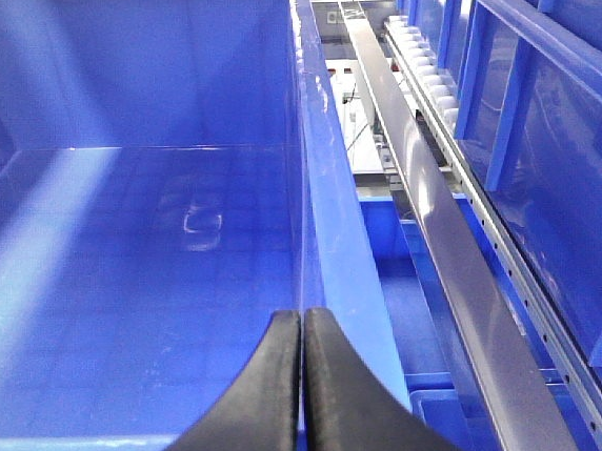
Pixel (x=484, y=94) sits 50.7 centimeters from the camera.
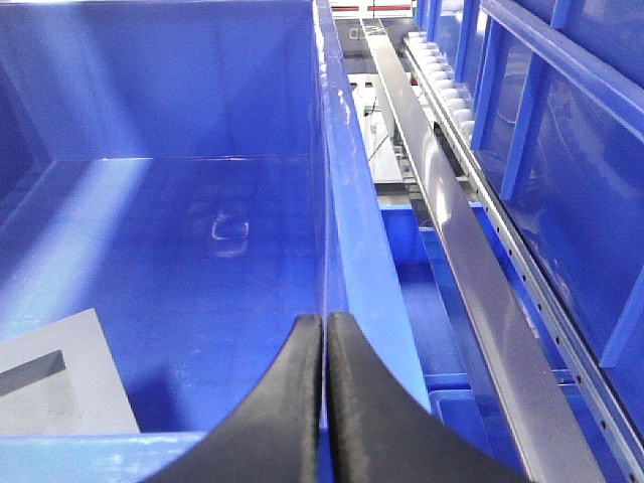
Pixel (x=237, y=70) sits 49.7 centimeters from the camera.
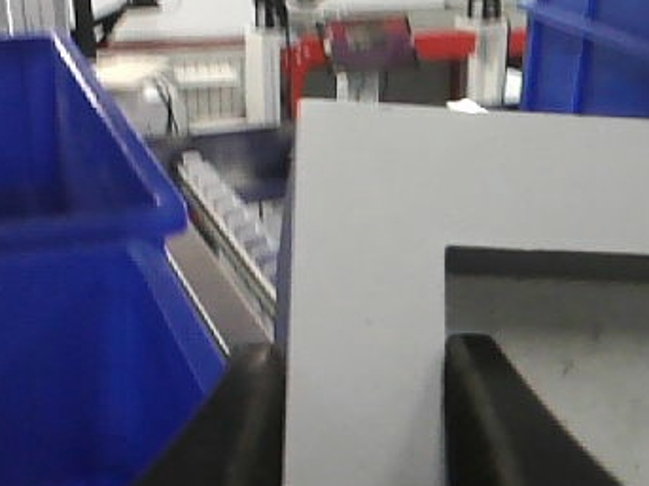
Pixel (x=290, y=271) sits 11.0 centimeters from the camera.
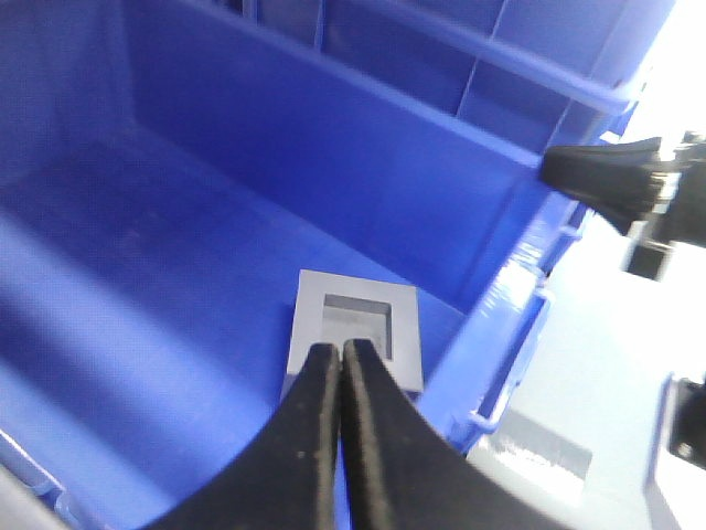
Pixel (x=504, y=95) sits 55.5 centimeters from the camera.
